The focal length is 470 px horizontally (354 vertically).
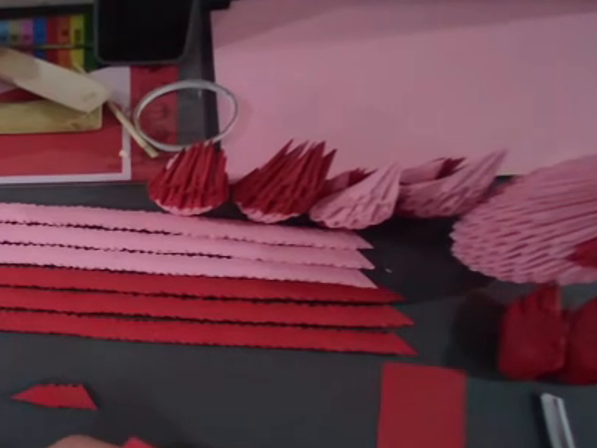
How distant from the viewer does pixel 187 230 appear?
15.24 inches

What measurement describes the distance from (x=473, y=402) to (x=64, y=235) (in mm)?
333

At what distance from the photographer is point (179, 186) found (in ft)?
1.10

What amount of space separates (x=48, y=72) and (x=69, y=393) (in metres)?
0.36

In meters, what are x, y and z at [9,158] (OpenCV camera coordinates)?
(-0.225, -0.086, 0.368)

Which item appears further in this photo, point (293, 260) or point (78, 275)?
point (293, 260)

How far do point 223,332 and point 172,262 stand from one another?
0.08 metres

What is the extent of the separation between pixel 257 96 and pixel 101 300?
0.845 ft

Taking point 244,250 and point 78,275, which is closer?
point 78,275

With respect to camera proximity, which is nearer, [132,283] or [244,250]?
[132,283]

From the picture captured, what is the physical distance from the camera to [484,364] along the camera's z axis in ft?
1.38

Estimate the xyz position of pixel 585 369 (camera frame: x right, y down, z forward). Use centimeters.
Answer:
(17.1, 13.1, 41.9)

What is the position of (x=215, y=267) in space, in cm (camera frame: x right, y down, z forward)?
(-5.4, 4.0, 38.1)

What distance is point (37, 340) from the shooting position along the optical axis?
0.31m

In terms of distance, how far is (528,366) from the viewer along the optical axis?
413 mm

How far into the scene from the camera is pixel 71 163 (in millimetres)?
382

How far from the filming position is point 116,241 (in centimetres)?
36.6

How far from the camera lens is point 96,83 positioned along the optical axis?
403 millimetres

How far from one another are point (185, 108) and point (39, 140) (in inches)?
5.09

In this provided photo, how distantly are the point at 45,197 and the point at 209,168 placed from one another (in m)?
0.14

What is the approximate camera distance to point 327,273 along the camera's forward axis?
40.4cm
